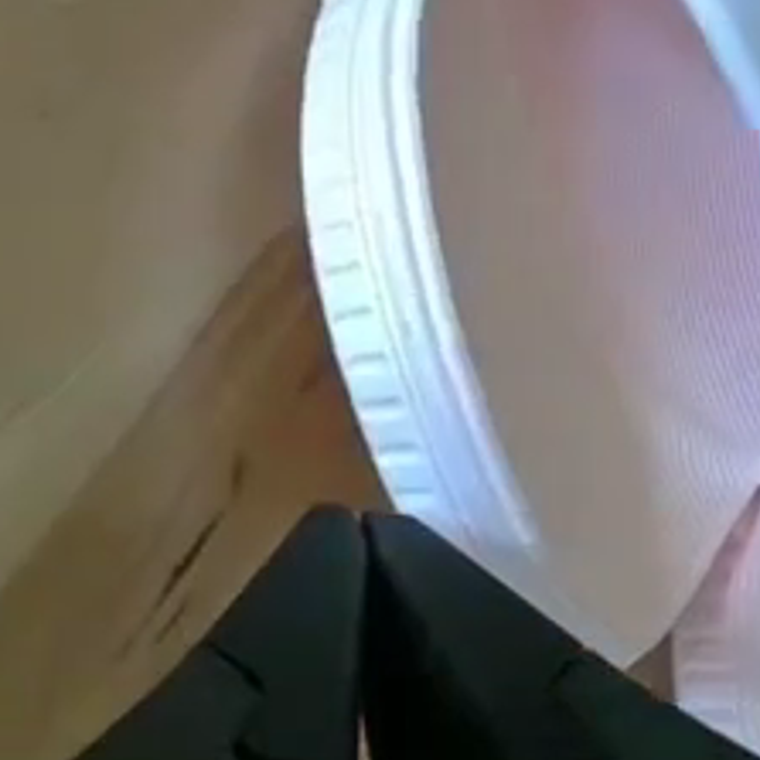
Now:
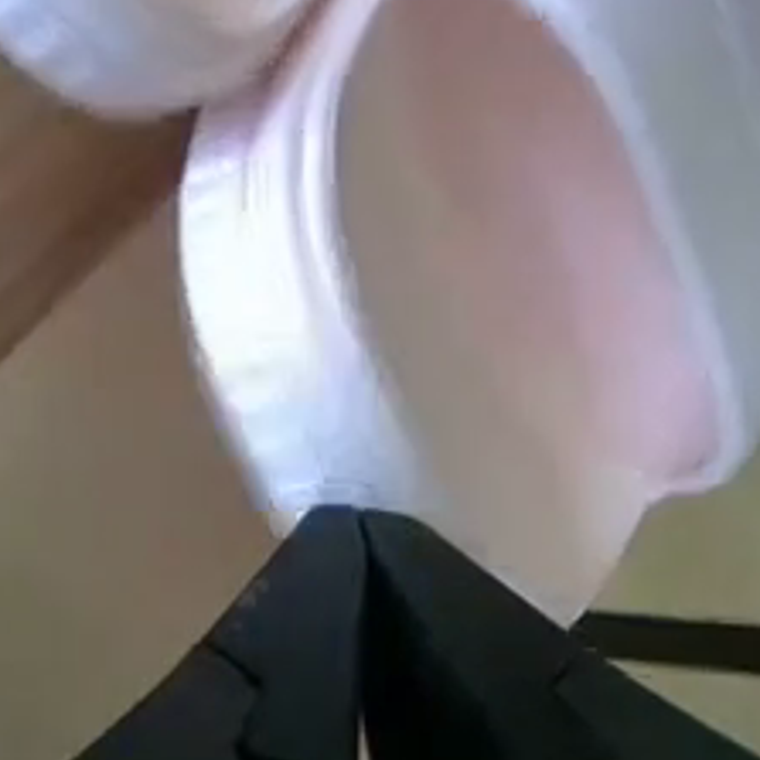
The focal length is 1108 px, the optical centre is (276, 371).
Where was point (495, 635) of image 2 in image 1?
on the gripper
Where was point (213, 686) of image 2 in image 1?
on the gripper
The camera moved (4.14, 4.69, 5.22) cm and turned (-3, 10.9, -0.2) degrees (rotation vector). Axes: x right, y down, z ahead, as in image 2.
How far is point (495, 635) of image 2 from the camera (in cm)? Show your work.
Match in image 1: it moves with the camera, so can't triangulate
Estimated depth ≈ 7.7 cm
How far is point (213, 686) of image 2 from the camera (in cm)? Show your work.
Match in image 1: it moves with the camera, so can't triangulate
Estimated depth ≈ 6.8 cm
